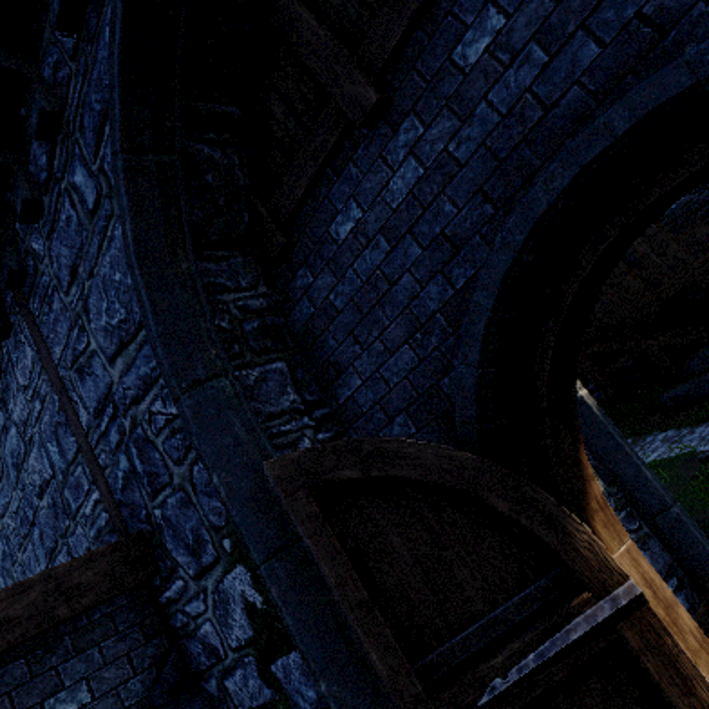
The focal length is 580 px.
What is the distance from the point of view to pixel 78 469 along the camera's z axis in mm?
5844

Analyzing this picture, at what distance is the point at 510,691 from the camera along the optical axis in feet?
9.37

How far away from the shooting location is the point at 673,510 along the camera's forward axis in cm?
601

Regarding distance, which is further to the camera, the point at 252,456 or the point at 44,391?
the point at 44,391

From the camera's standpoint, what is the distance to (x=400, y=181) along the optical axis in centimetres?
376

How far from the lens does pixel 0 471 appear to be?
810cm

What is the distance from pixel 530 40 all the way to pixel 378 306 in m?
1.75

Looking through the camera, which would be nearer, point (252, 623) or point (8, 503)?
point (252, 623)

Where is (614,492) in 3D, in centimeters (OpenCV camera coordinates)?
(247, 135, 606)

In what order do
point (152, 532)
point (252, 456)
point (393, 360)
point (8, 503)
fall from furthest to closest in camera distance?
point (8, 503)
point (152, 532)
point (393, 360)
point (252, 456)

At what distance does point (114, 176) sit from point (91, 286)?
1450 millimetres

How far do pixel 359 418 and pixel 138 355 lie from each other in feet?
6.09

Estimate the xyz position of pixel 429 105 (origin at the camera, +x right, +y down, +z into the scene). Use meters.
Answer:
(0.42, -1.48, 3.53)

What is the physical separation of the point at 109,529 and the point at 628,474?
518 cm

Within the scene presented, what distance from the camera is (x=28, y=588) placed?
4.27 meters

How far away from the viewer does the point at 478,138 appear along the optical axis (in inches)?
133

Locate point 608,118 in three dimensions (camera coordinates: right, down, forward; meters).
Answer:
(1.08, -1.03, 2.69)

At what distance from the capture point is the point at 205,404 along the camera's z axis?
12.2 ft

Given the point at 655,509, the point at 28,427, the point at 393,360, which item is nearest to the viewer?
the point at 393,360

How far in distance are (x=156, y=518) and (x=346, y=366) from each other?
2184 mm

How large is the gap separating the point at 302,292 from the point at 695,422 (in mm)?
16318

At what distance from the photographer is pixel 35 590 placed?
169 inches

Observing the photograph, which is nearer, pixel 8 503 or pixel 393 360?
pixel 393 360
